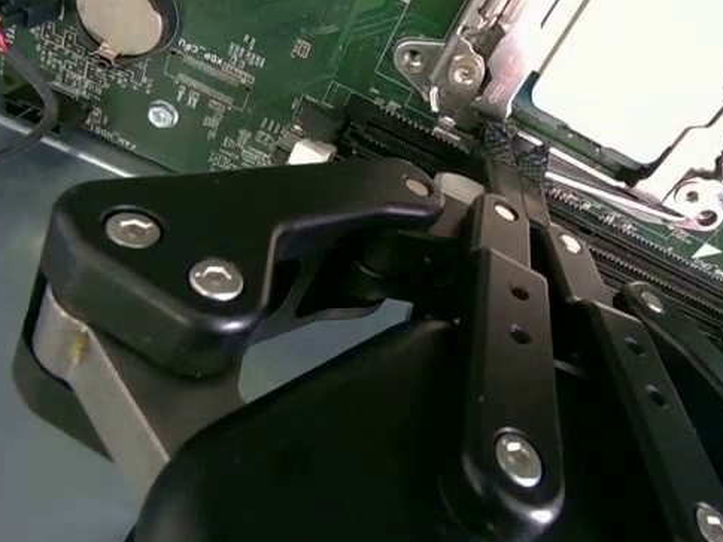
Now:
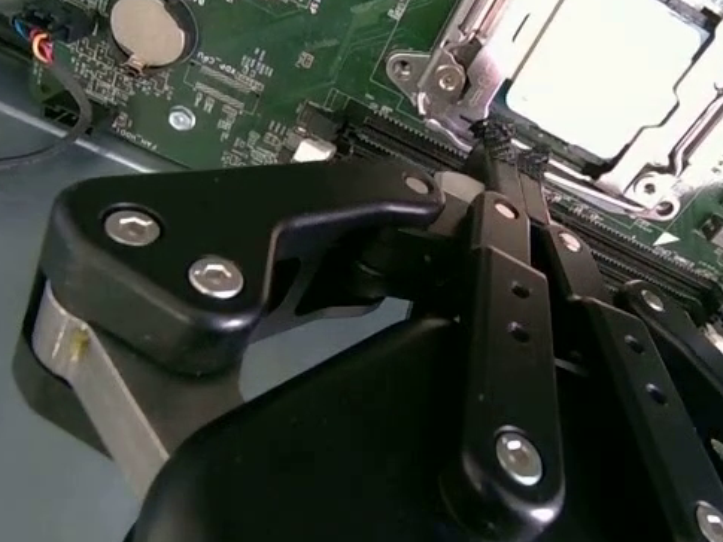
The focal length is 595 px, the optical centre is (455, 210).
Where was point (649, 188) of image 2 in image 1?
[691, 196]
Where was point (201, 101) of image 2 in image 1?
[185, 96]
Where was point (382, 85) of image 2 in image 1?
[389, 78]
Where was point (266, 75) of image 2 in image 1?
[256, 66]
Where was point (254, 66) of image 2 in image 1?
[243, 55]
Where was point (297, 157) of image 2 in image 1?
[292, 158]
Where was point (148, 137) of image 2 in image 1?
[126, 136]
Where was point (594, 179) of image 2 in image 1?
[629, 186]
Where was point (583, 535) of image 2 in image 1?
on the gripper
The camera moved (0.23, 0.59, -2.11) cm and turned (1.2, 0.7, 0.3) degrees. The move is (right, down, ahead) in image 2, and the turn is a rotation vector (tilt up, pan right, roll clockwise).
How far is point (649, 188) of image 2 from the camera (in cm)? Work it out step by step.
Match in image 1: (691, 196)
Lens distortion: small
Without the rotation = (691, 196) rotated by (-1.2, -0.7, -0.3) degrees = (683, 207)
Parallax in x = 683 - 649 = 34 px
Pixels from centre = 683 - 455 = 228 px
Depth = (focal length · move right - pixels from centre · move ahead) / parallax = (595 · 0.23 - 228 · (-2.11)) / 34 = (136.85 - (-481.08)) / 34 = 617.93 / 34 = 18.2 cm
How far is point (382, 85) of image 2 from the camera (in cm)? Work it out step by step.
Match in image 1: (389, 78)
Lens distortion: small
Without the rotation = (389, 78) rotated by (-1.2, -0.7, -0.3) degrees = (381, 91)
Parallax in y = 91 - 85 = 6 px, too small to triangulate
Depth by eye ≈ 17.2 cm
